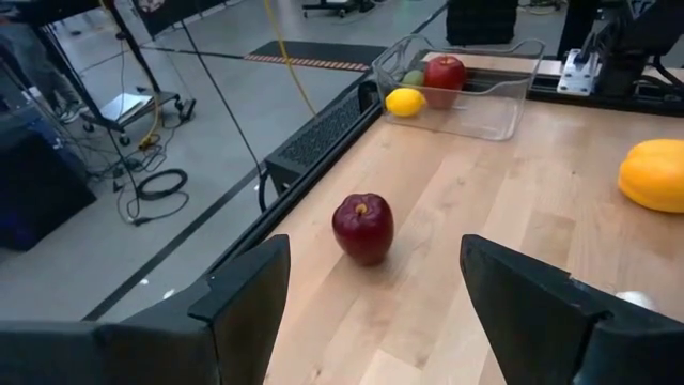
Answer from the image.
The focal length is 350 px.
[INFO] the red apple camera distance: 36.8 cm
